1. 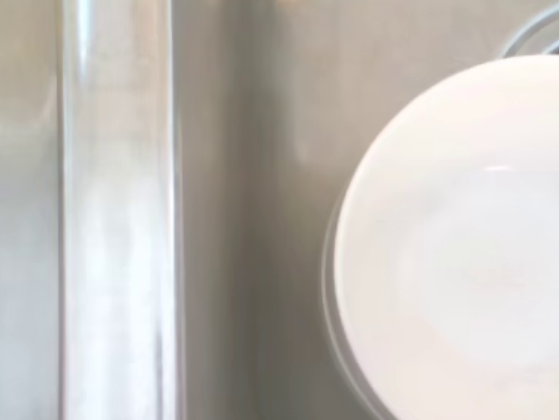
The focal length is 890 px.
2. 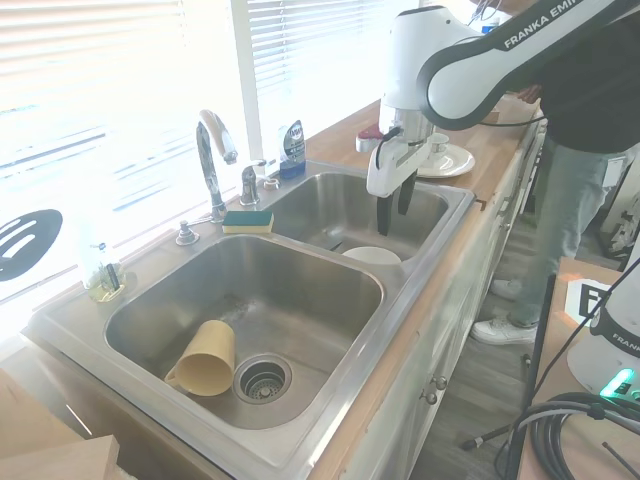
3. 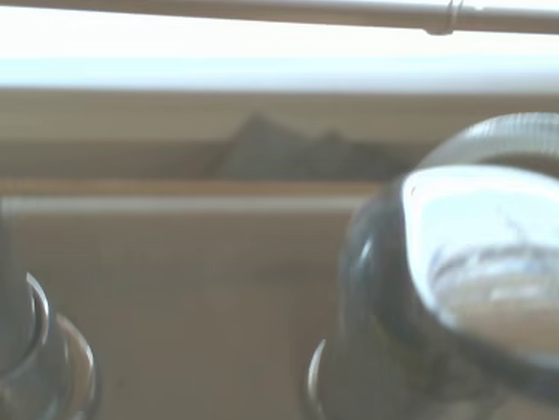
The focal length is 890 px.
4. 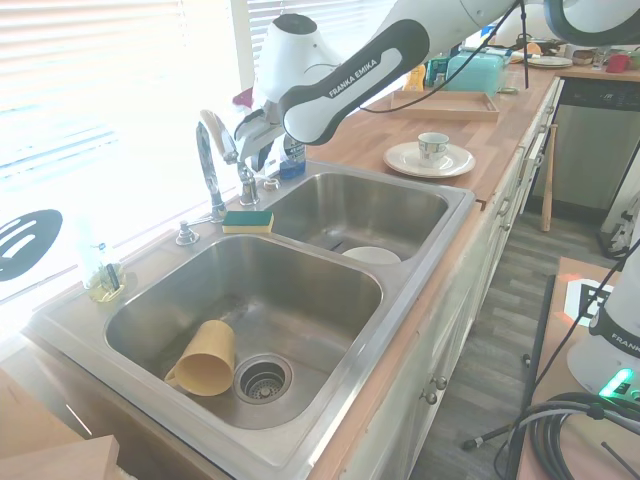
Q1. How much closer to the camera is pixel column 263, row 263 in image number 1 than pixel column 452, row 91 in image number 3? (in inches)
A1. 4

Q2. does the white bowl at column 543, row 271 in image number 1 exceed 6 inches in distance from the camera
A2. yes

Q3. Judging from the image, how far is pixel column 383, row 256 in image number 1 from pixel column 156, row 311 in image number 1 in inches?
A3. 5

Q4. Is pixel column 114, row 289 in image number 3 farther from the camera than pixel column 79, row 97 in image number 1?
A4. yes

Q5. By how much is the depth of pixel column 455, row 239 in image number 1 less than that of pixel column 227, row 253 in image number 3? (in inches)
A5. 5

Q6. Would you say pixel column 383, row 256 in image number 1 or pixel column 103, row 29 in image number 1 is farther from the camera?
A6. pixel column 383, row 256 in image number 1

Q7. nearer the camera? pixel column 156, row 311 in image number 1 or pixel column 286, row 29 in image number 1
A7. pixel column 156, row 311 in image number 1

